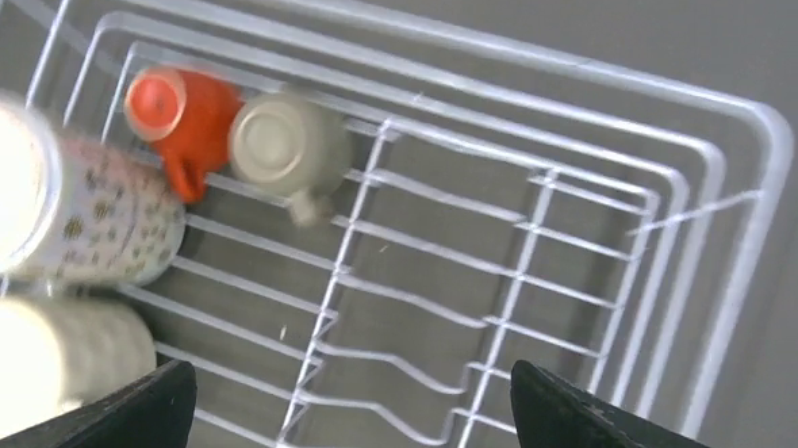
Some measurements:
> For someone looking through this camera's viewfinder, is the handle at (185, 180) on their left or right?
left
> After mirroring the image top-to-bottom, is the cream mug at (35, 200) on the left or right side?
left
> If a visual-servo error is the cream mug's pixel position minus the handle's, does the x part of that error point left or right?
left
